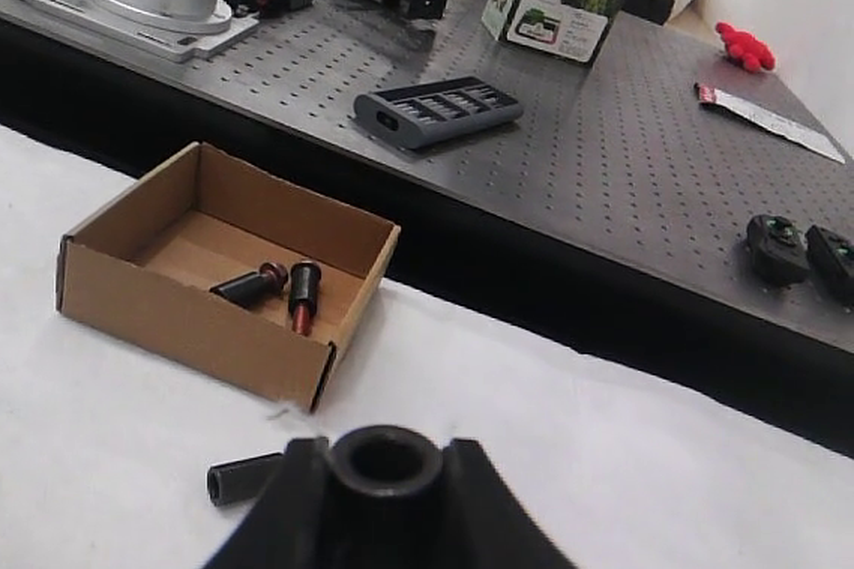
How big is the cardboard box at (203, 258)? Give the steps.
True span ≈ 15.3 cm
Opposite edges: (95, 213), (358, 323)
Apparent span = √((358 - 95)² + (323 - 213)²) = 285 px
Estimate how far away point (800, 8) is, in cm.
149.4
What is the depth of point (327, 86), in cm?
64.9
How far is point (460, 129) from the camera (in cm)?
63.1
